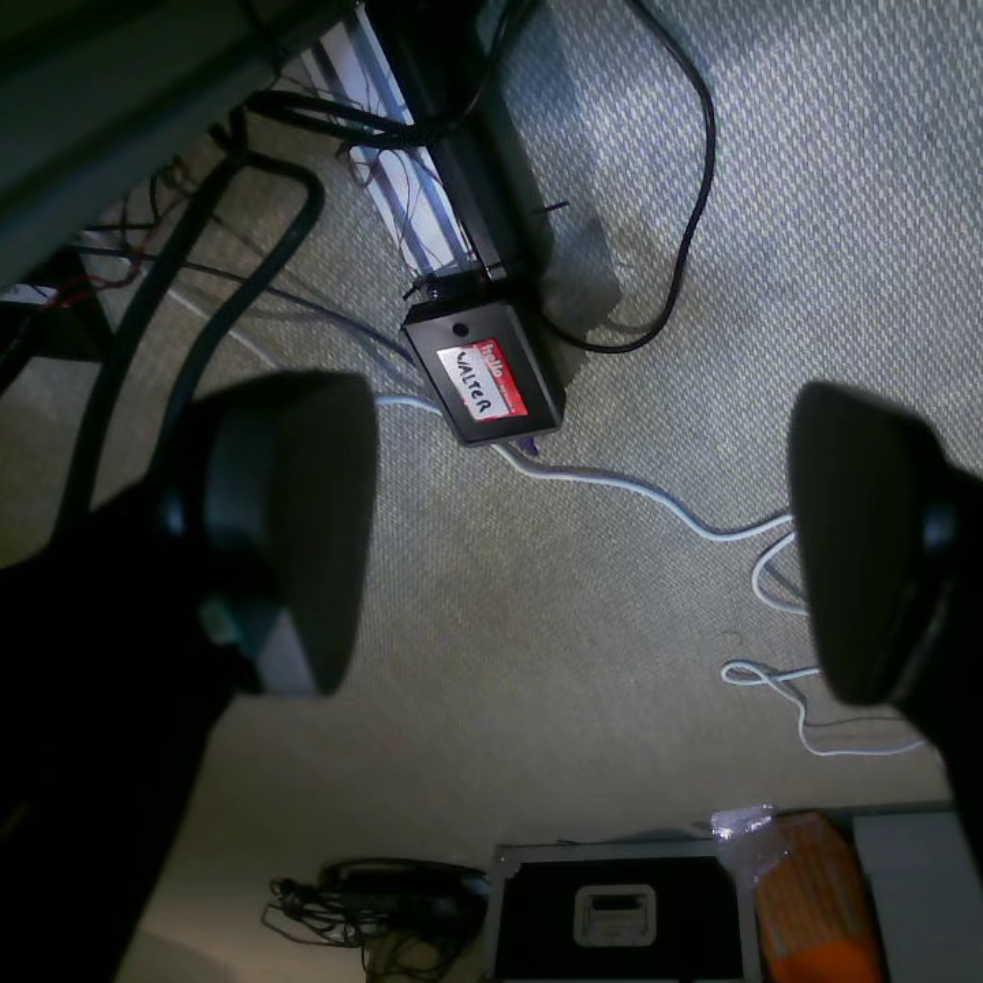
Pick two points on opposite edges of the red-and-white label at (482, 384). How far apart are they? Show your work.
Actual span ≈ 6.8 cm
Endpoints: (466, 346), (498, 418)
Span in pixels = √((498 - 466)² + (418 - 346)²) = 79 px
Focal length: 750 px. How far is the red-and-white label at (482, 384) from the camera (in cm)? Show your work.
Distance from the camera = focal length × actual span / span in pixels = 750 × 6.8 / 79 = 64.6 cm
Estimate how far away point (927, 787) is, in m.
1.28
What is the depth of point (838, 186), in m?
0.58
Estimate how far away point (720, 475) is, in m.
0.80
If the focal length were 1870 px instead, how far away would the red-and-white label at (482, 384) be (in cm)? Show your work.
Distance from the camera = focal length × actual span / span in pixels = 1870 × 6.8 / 79 = 161.0 cm
